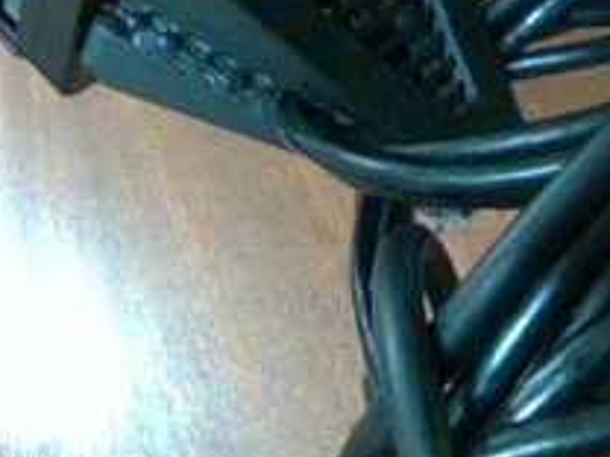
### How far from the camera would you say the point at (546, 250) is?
About 10.1 cm.

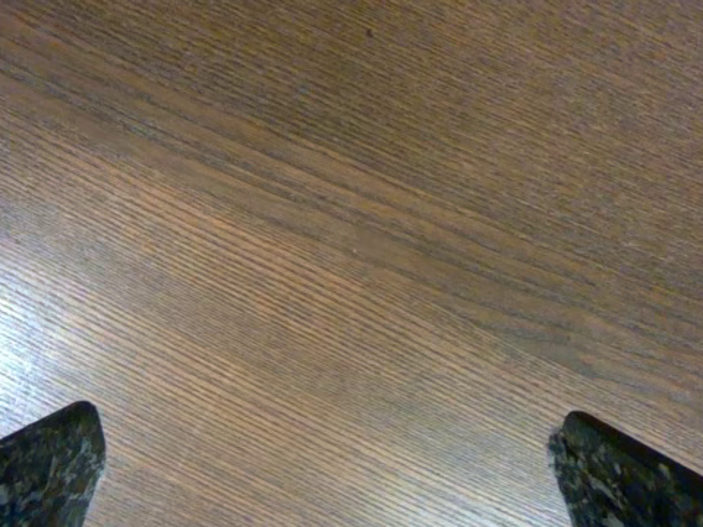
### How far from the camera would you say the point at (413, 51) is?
About 16.8 cm.

